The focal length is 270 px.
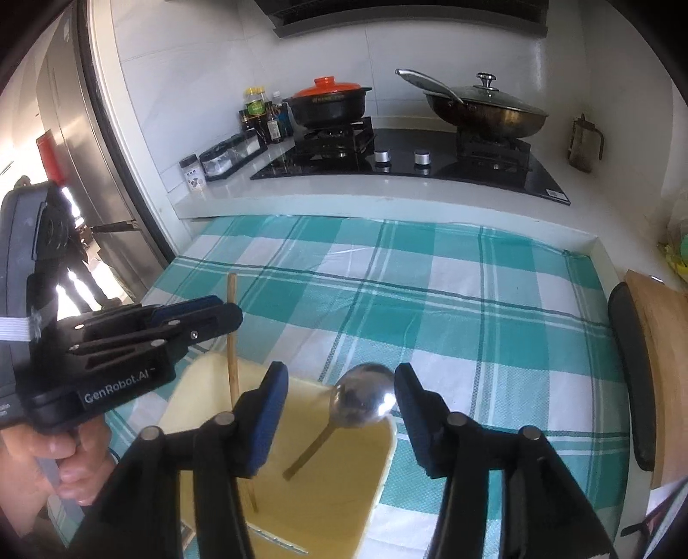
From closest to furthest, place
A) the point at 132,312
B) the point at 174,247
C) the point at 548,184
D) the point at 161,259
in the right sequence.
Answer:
the point at 132,312 < the point at 548,184 < the point at 174,247 < the point at 161,259

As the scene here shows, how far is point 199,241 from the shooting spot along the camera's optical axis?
1.811 feet

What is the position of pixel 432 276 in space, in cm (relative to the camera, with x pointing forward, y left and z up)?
(36.4, -13.4, 3.1)

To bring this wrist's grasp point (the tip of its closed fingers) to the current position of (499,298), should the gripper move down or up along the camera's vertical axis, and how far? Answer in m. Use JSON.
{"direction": "up", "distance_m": 0.035}

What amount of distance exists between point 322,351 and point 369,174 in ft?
1.253

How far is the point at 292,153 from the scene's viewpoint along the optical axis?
0.688 m

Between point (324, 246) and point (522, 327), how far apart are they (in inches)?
13.27

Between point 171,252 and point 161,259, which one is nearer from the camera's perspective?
point 171,252

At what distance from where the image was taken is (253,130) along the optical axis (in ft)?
2.446

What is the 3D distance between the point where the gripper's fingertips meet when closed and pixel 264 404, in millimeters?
53

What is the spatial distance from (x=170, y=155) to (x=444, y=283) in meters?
0.779

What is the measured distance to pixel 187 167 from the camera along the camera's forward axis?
0.586 metres

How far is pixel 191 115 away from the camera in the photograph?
0.581 meters

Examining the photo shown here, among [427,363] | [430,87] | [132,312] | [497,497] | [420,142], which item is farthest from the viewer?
[420,142]

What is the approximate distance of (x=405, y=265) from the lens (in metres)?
0.387

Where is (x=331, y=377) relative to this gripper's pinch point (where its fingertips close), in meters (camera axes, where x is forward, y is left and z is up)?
(0.160, 0.011, -0.053)

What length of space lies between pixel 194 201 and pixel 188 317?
637mm

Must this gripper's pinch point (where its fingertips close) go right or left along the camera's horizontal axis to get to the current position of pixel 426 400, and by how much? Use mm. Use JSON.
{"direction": "right", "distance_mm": 29}

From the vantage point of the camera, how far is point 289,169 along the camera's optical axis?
0.595 m

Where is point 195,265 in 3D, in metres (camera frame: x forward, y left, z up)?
(0.490, 0.300, 0.067)

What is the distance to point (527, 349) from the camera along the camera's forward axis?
10.25 inches

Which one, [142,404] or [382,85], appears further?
[382,85]

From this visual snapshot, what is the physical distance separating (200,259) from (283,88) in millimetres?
786

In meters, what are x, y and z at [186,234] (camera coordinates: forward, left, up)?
(0.704, 0.474, 0.195)

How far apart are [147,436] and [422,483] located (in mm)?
234

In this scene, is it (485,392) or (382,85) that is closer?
(485,392)

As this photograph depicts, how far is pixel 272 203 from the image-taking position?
0.525m
